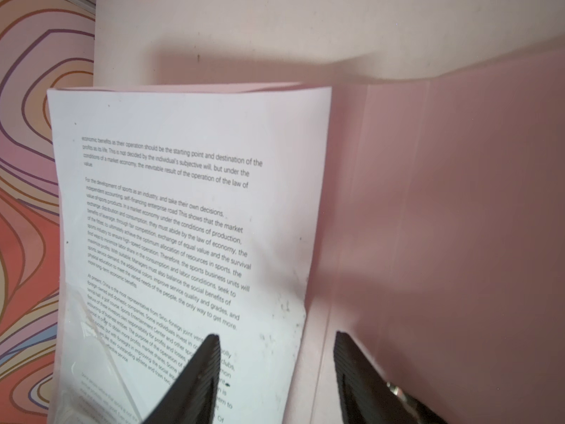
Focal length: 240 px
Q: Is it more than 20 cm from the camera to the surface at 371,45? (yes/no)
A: no
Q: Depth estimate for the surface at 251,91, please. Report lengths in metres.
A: It's about 0.115 m away.
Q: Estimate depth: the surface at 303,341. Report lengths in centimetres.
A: 11.9 cm or so.
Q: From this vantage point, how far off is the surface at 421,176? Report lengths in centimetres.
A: That's 8.7 cm.
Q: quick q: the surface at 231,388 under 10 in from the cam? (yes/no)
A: yes
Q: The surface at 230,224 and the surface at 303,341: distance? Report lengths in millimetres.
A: I'd say 66 mm.
